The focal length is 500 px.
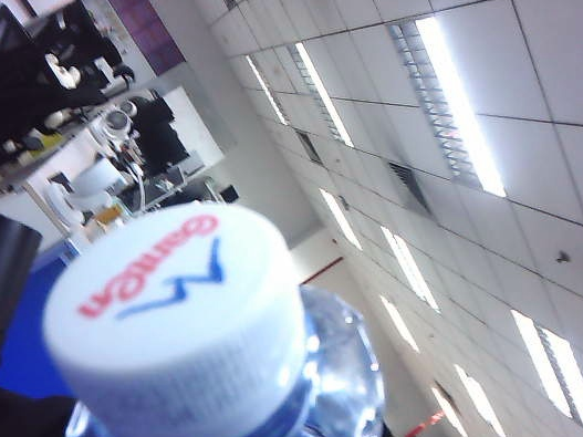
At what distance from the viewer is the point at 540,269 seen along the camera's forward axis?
3115 millimetres

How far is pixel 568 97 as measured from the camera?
214.7 cm

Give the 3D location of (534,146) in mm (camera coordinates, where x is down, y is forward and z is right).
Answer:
(-361, 2521, 1222)

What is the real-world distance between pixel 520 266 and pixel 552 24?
174.9cm

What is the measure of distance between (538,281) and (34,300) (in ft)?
10.674

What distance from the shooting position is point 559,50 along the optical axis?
2.054 m

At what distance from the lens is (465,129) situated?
300.4cm

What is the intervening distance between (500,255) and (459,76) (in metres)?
1.346

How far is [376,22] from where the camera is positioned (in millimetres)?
3234

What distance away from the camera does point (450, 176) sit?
349.8cm

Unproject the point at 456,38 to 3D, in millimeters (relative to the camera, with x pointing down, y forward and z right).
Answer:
(-935, 2612, 855)

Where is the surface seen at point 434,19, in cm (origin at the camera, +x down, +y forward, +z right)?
(-106.4, 269.3, 76.3)

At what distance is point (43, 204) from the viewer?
213.8cm

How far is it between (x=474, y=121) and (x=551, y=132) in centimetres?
56.8

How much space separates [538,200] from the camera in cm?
274.0

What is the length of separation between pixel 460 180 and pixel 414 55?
0.903m

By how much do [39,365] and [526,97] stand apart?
2399mm

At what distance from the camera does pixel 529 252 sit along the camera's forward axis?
3.114 meters
